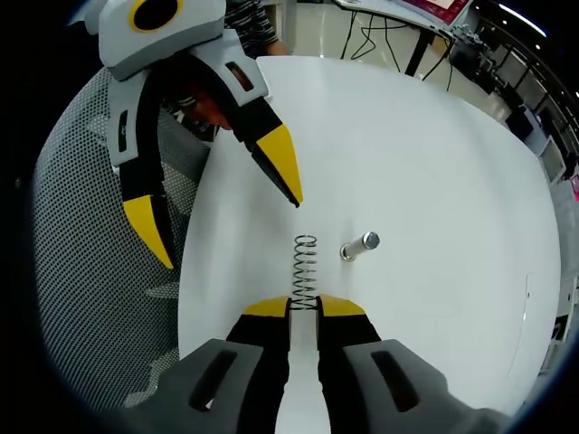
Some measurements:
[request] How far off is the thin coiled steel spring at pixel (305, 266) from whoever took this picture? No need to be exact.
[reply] Around 17 cm
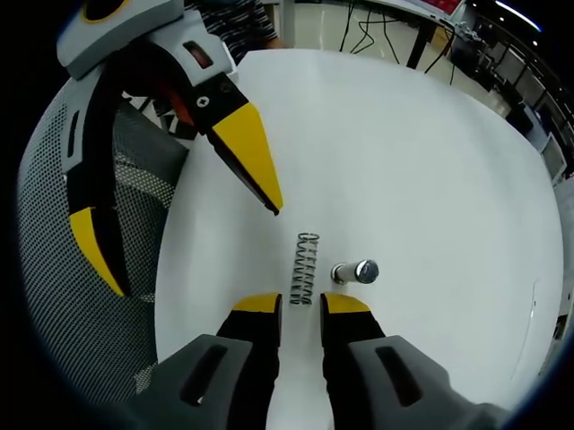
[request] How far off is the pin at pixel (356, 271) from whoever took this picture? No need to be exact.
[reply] Around 8 cm
